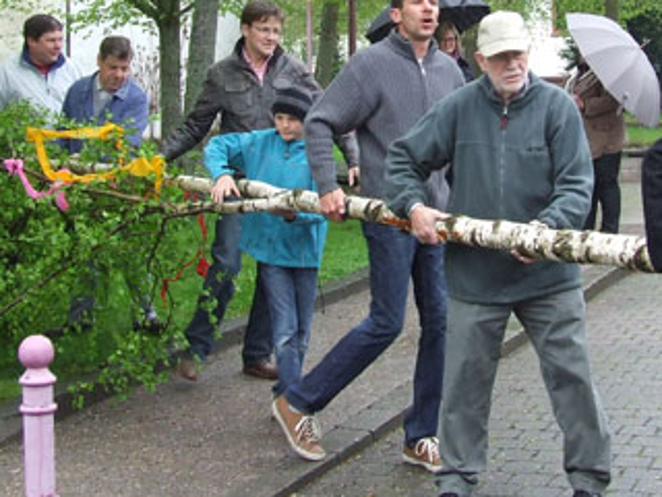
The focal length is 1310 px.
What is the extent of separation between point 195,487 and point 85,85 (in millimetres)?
3425

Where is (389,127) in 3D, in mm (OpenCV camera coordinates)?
(258, -530, 5702)

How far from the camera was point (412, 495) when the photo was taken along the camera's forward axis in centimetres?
545

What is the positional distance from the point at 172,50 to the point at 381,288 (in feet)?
46.7

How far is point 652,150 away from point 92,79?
4.83 metres

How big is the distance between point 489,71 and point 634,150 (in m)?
23.9

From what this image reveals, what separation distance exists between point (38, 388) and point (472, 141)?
7.26 ft

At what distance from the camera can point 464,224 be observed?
15.6 feet

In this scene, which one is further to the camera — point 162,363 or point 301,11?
point 301,11

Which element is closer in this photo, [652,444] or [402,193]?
[402,193]

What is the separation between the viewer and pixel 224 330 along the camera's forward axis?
833 cm

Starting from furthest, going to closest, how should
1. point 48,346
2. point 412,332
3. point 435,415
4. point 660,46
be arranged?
point 660,46, point 412,332, point 435,415, point 48,346

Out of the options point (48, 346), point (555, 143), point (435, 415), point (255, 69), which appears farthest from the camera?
point (255, 69)

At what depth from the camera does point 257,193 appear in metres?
6.01

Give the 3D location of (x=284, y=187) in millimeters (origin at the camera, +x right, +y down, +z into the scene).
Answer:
(-222, -295, 6309)

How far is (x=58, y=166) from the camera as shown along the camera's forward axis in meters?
6.60

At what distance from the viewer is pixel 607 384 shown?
24.2ft

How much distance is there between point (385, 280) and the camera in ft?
18.4

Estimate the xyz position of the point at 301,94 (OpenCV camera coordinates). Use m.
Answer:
(-0.14, -0.73, 6.21)

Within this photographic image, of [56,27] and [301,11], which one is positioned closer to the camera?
[56,27]

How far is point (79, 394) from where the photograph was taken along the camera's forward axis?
6.59 meters

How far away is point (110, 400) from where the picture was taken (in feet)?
22.9

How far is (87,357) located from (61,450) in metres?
1.16
